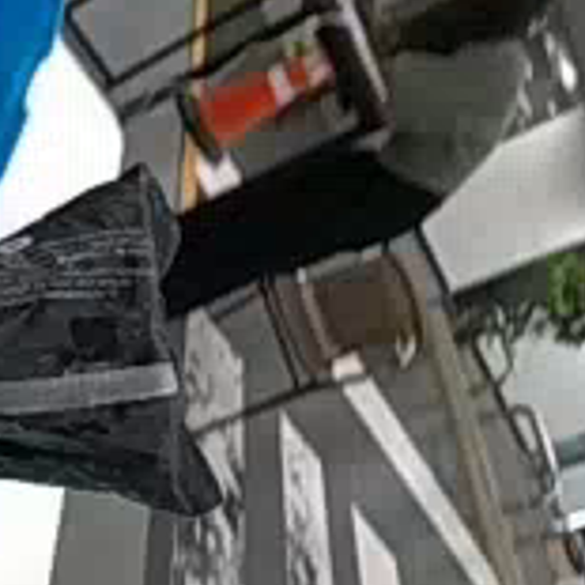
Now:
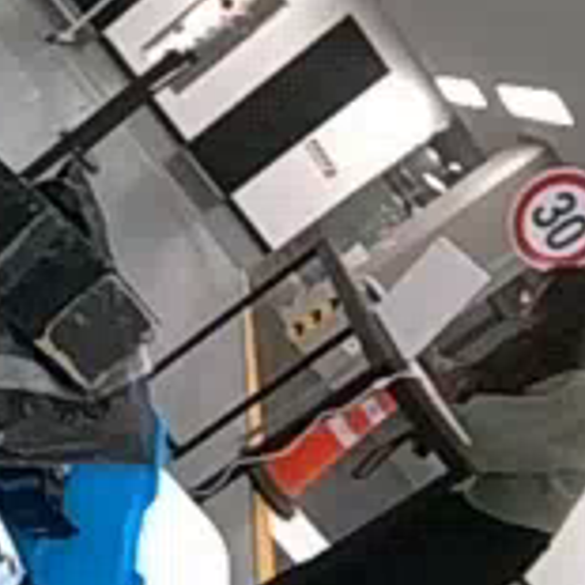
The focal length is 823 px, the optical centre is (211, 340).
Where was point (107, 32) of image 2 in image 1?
out of view
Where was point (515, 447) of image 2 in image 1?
[429, 108]
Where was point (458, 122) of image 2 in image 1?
out of view
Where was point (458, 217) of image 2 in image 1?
out of view
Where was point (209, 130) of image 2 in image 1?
out of view
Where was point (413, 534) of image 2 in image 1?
[321, 179]
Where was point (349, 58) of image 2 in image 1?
out of view
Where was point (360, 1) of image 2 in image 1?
out of view
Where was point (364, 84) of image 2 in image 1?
out of view
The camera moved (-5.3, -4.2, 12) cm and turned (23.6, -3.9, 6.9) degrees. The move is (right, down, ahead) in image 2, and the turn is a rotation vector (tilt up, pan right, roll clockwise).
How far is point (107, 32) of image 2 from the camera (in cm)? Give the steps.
Match in image 1: out of view, so can't triangulate
Depth by eye ≈ 628.0 cm
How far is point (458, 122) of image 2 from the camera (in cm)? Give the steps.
Match in image 1: out of view, so can't triangulate
Depth by eye ≈ 643.2 cm
